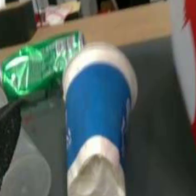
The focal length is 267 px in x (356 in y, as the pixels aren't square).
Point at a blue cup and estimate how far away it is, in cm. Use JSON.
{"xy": [96, 113], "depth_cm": 25.8}
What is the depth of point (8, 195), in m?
0.248
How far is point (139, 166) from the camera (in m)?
0.292
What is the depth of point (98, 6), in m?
2.729
